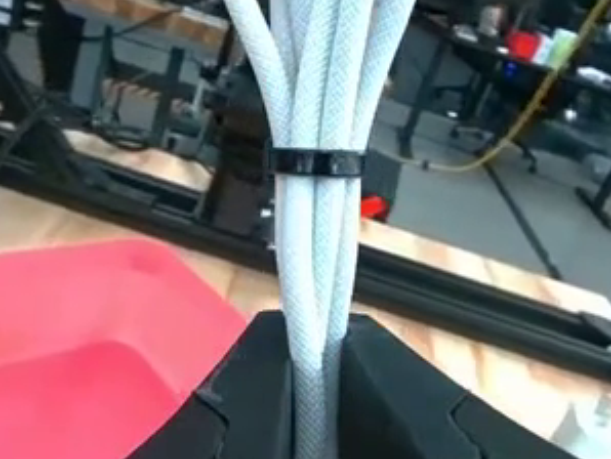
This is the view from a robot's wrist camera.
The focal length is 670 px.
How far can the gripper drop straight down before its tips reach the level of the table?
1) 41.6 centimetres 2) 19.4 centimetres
2) 19.4 centimetres
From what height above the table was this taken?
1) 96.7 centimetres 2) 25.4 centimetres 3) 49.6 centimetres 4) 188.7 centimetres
2) 25.4 centimetres
